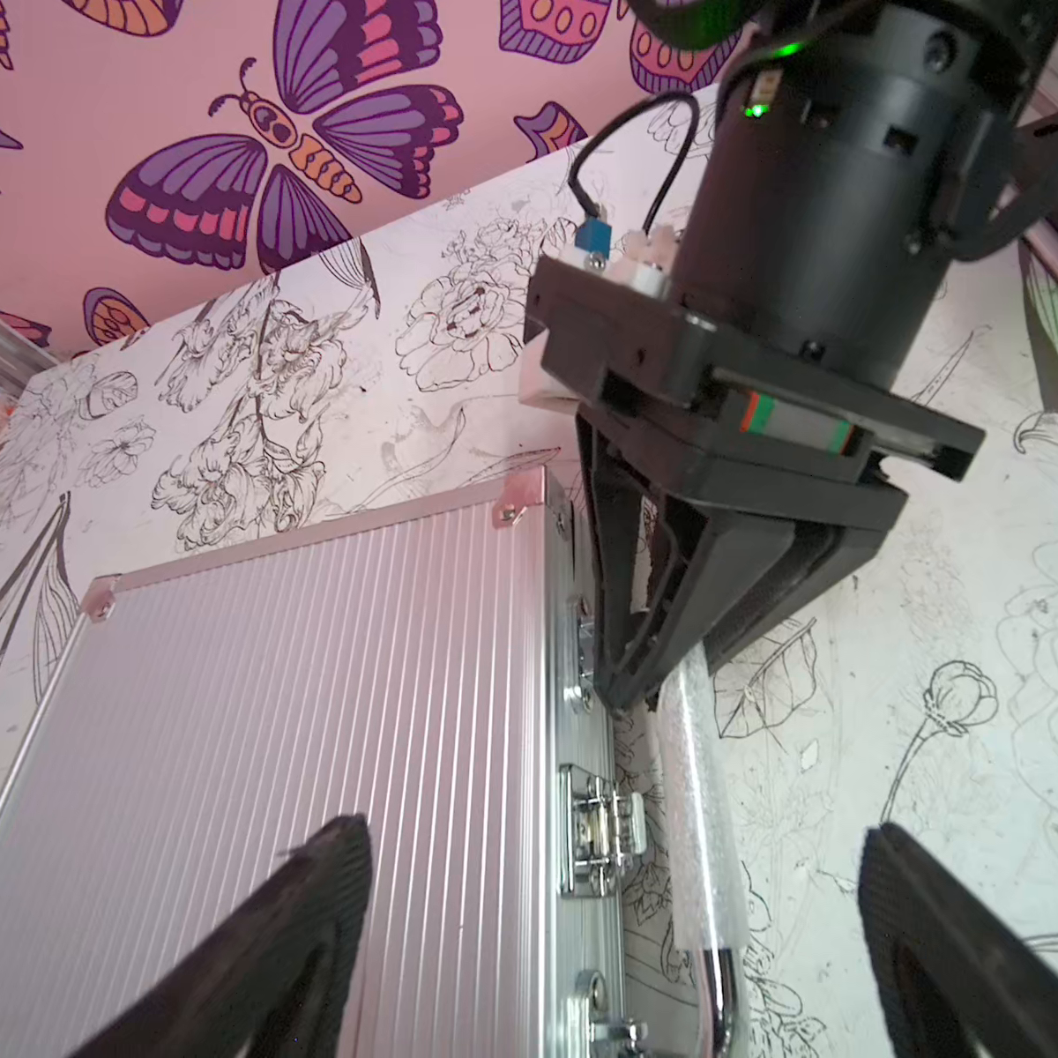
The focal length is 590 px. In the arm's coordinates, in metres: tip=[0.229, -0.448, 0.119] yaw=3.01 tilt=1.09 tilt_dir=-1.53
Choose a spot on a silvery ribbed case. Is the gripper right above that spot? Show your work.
Silvery ribbed case: at (324, 670)
Where the gripper would land: (695, 880)
Gap right in the image ≈ -0.110 m
Gap up in the image ≈ 0.056 m
Image right, in the arm's axes = (cos(yaw), sin(yaw)) = (cos(3.01), sin(3.01)) = (-0.991, 0.131)
Image up, in the arm's axes = (-sin(yaw), cos(yaw)) = (-0.131, -0.991)
Move = gap right × image right + gap up × image up = -0.110 × (-0.991, 0.131) + 0.056 × (-0.131, -0.991) = (0.102, -0.070) m
New position = tip + move = (0.229, -0.448) + (0.102, -0.070) = (0.331, -0.518) m
Length of the move = √(0.102² + (-0.070)²) = 0.124 m
Lined up (within 0.02 m)? 0.124 ≥ 0.02, so no
